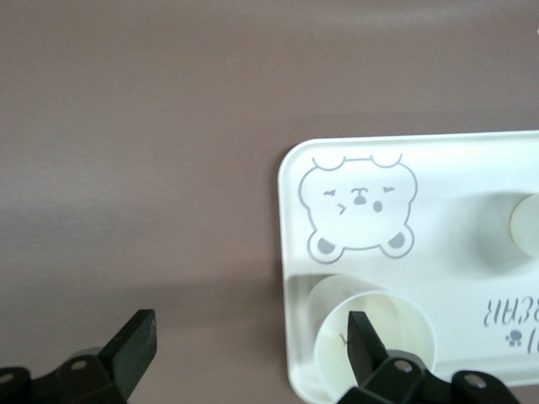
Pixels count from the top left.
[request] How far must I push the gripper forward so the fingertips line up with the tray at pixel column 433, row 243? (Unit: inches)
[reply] 4.8 in.
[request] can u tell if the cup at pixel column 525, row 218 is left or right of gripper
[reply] Right.
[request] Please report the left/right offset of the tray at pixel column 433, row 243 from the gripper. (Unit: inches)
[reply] Right 5.9 in.
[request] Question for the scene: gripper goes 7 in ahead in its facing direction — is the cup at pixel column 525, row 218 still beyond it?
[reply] No.
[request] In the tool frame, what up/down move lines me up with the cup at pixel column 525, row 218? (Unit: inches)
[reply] Up 1.6 in.
